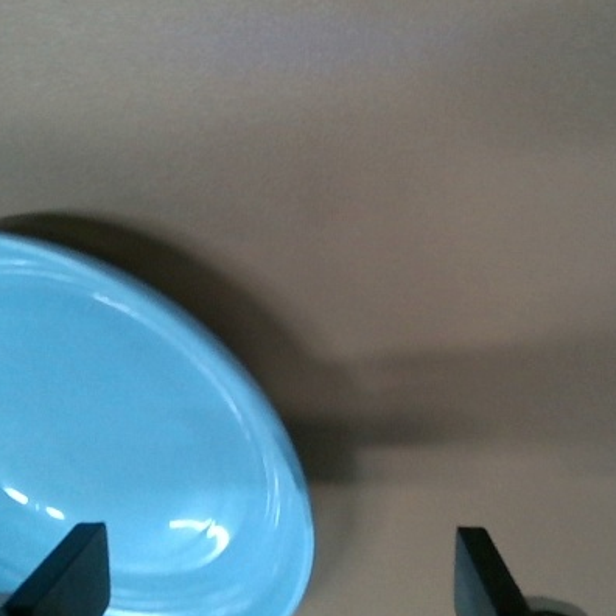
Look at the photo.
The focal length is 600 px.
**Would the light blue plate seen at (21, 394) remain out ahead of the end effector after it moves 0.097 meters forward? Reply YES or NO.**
NO.

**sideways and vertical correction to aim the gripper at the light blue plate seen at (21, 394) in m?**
left: 0.101, up: 0.027

